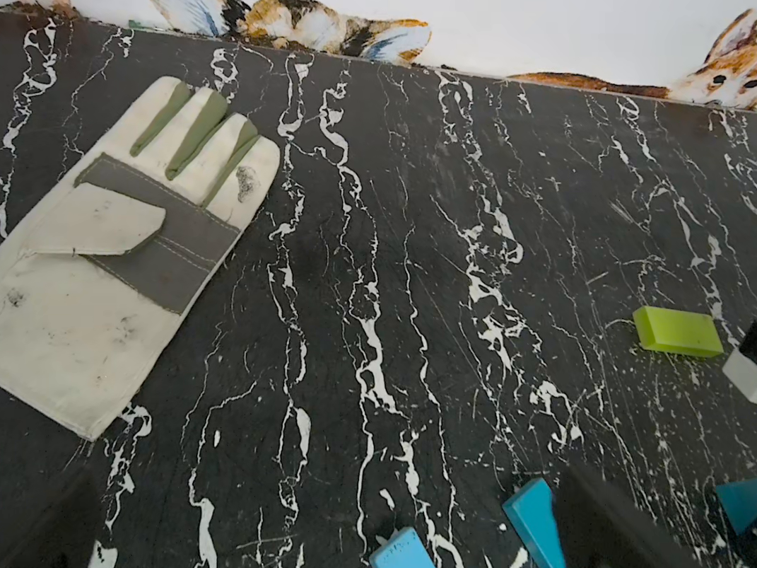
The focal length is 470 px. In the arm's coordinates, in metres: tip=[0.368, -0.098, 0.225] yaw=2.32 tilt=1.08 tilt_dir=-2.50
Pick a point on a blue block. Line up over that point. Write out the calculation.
Blue block: at (401, 563)
Going straight down, the gripper lands at: (250, 541)
Gap right in the image ≈ 0.083 m
Gap up in the image ≈ -0.009 m
Image right, in the arm's axes = (cos(yaw), sin(yaw)) = (cos(2.32), sin(2.32)) = (-0.681, 0.732)
Image up, in the arm's axes = (-sin(yaw), cos(yaw)) = (-0.732, -0.681)
Move = gap right · image right + gap up · image up = 0.083 · (-0.681, 0.732) + (-0.009) · (-0.732, -0.681) = (-0.050, 0.067) m
Target = tip + move = (0.368, -0.098) + (-0.050, 0.067) = (0.318, -0.031) m
Distance to move = √((-0.050)² + 0.067²) = 0.084 m
Already lined up (within 0.02 m)? 0.084 ≥ 0.02, so no
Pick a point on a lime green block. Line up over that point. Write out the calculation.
Lime green block: at (675, 330)
Going straight down, the gripper lands at: (250, 541)
Gap right in the image ≈ 0.321 m
Gap up in the image ≈ 0.133 m
Image right, in the arm's axes = (cos(yaw), sin(yaw)) = (cos(2.32), sin(2.32)) = (-0.681, 0.732)
Image up, in the arm's axes = (-sin(yaw), cos(yaw)) = (-0.732, -0.681)
Move = gap right · image right + gap up · image up = 0.321 · (-0.681, 0.732) + 0.133 · (-0.732, -0.681) = (-0.316, 0.144) m
Target = tip + move = (0.368, -0.098) + (-0.316, 0.144) = (0.052, 0.046) m
Distance to move = √((-0.316)² + 0.144²) = 0.347 m
Already lined up (within 0.02 m)? 0.347 ≥ 0.02, so no
